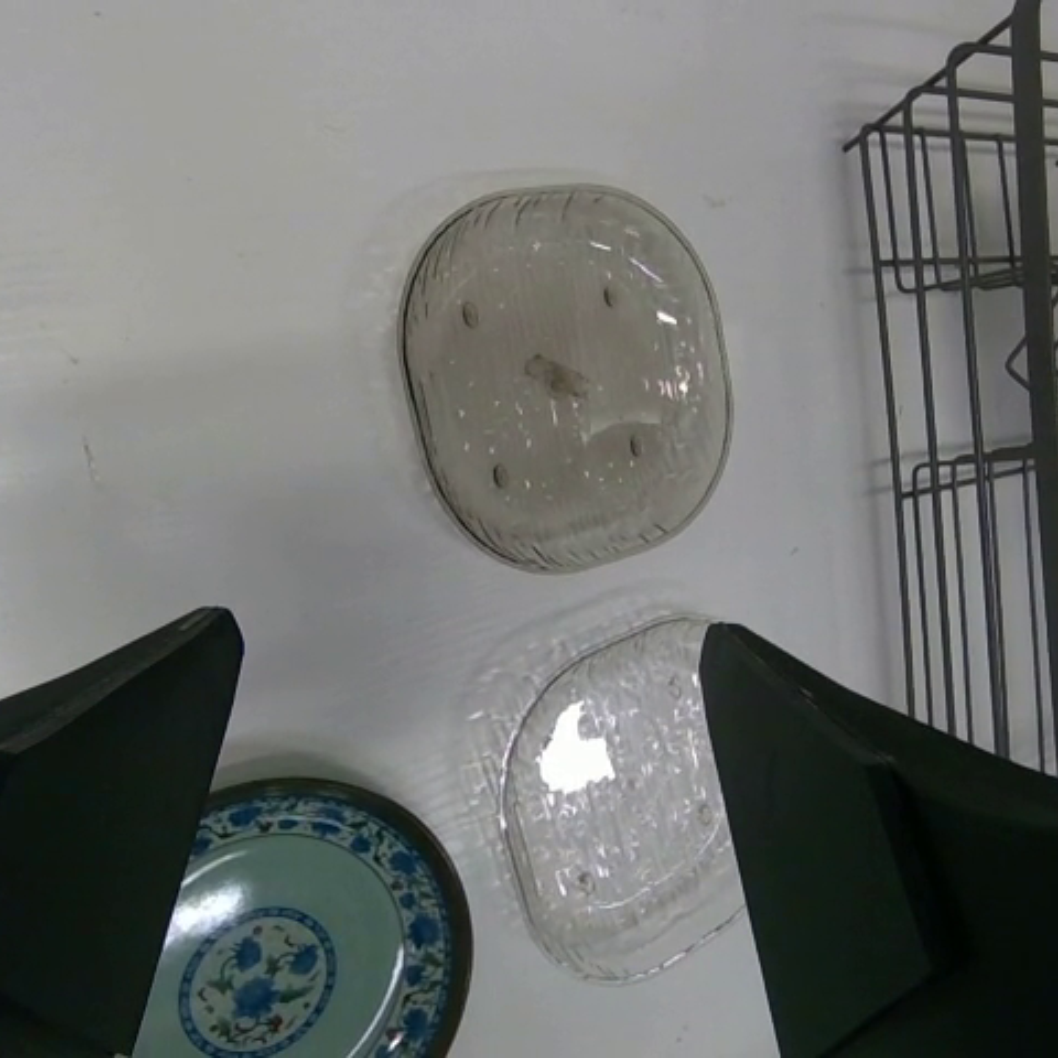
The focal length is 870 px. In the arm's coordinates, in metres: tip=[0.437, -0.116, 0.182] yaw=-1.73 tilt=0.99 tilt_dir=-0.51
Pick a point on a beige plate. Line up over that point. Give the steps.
Beige plate: at (565, 375)
Spot straight below the gripper: (260, 590)
Error right in the image ~ 0.118 m
Error up in the image ~ 0.085 m
Image right, in the arm's axes = (cos(yaw), sin(yaw)) = (cos(-1.73), sin(-1.73)) = (-0.159, -0.987)
Image up, in the arm's axes = (-sin(yaw), cos(yaw)) = (0.987, -0.159)
Move = error right * image right + error up * image up = 0.118 * (-0.159, -0.987) + 0.085 * (0.987, -0.159) = (0.065, -0.130) m
Target = tip + move = (0.437, -0.116) + (0.065, -0.130) = (0.502, -0.246) m
Length of the move = sqrt(0.065**2 + (-0.130)**2) = 0.145 m
Already lined up (within 0.02 m)? 0.145 >= 0.02, so no
